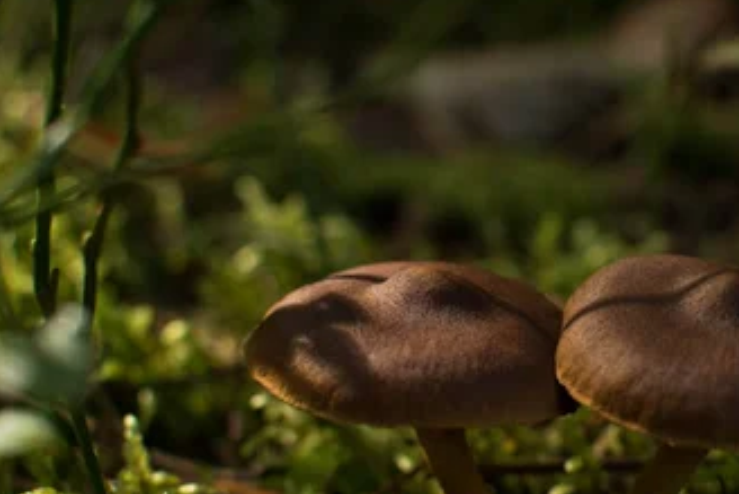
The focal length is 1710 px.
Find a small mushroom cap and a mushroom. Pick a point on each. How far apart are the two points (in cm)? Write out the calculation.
Small mushroom cap: pixel (413, 348), depth ~ 21.9 cm
Mushroom: pixel (699, 382), depth ~ 20.8 cm
Difference in the image plane ~ 3.6 cm
Depth difference = 21.9 - 20.8 = 1.1 cm
Distance = sqrt(difference in the image plane**2 + depth difference**2) = sqrt(3.6**2 + 1.1**2) = 3.8 cm
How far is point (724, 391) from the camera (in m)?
0.207
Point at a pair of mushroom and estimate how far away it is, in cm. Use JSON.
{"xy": [593, 350], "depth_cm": 21.4}
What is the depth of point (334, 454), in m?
0.281
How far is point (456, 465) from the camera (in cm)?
24.2
